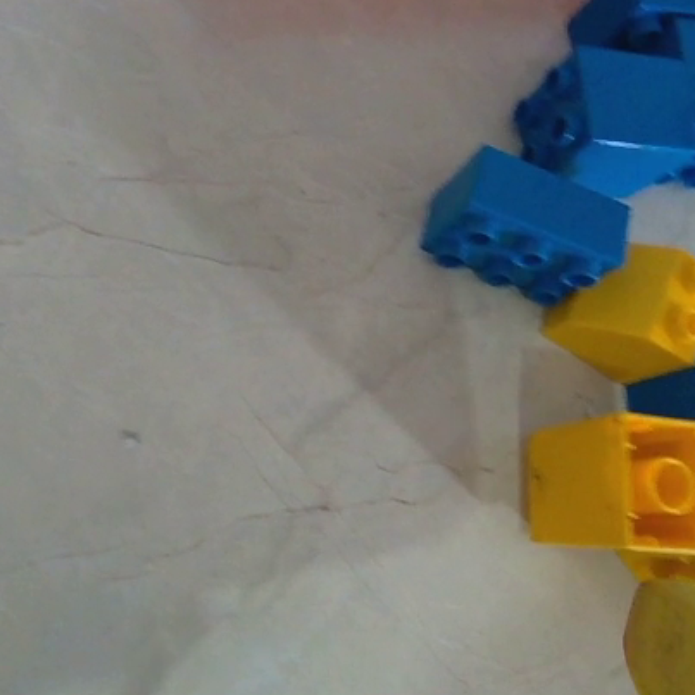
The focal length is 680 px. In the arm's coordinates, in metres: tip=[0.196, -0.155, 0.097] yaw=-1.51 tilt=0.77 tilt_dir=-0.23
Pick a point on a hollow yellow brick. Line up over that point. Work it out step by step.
Hollow yellow brick: at (640, 326)
Where the gripper would land: (196, 592)
Offset right in the image ≈ 0.116 m
Offset up in the image ≈ 0.068 m
Image right, in the arm's axes = (cos(yaw), sin(yaw)) = (cos(-1.51), sin(-1.51)) = (0.061, -0.998)
Image up, in the arm's axes = (-sin(yaw), cos(yaw)) = (0.998, 0.061)
Move = offset right × image right + offset up × image up = 0.116 × (0.061, -0.998) + 0.068 × (0.998, 0.061) = (0.075, -0.112) m
Goal = tip + move = (0.196, -0.155) + (0.075, -0.112) = (0.271, -0.267) m
Distance to move = √(0.075² + (-0.112)²) = 0.135 m
Lined up to begin with (within 0.02 m)? 0.135 ≥ 0.02, so no
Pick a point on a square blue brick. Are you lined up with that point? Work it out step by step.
Square blue brick: at (606, 121)
Where the gripper would land: (196, 592)
Offset right in the image ≈ 0.109 m
Offset up in the image ≈ 0.128 m
Image right, in the arm's axes = (cos(yaw), sin(yaw)) = (cos(-1.51), sin(-1.51)) = (0.061, -0.998)
Image up, in the arm's axes = (-sin(yaw), cos(yaw)) = (0.998, 0.061)
Move = offset right × image right + offset up × image up = 0.109 × (0.061, -0.998) + 0.128 × (0.998, 0.061) = (0.134, -0.101) m
Goal = tip + move = (0.196, -0.155) + (0.134, -0.101) = (0.330, -0.256) m
Distance to move = √(0.134² + (-0.101)²) = 0.168 m
Lined up (within 0.02 m)? 0.168 ≥ 0.02, so no
